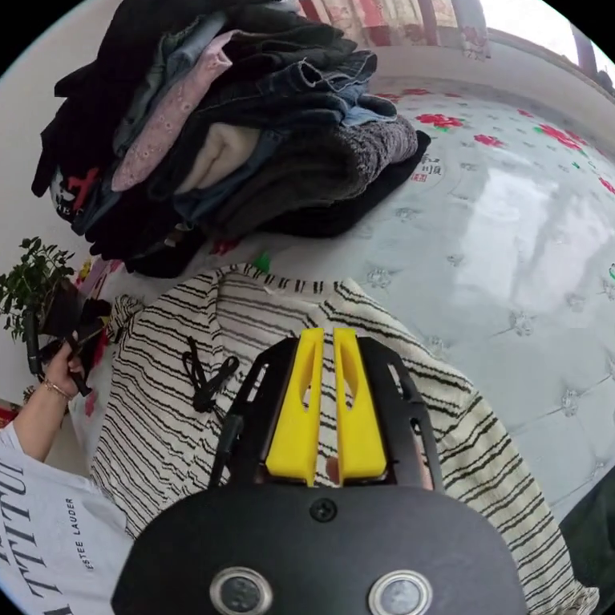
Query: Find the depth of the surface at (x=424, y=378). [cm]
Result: 20.4 centimetres
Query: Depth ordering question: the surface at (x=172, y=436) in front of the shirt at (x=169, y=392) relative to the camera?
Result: yep
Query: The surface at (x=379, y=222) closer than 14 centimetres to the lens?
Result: nope
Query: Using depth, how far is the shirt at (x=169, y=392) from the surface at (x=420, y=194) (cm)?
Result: 52.6 centimetres
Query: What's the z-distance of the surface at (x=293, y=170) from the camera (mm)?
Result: 240 millimetres
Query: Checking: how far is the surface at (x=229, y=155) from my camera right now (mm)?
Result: 254 millimetres
